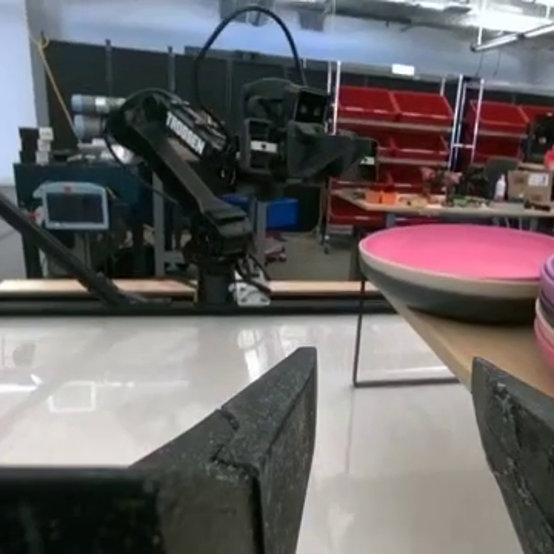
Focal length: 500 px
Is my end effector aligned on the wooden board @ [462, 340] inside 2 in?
No.
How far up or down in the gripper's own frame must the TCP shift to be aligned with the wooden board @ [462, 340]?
Down: 4.2 in.
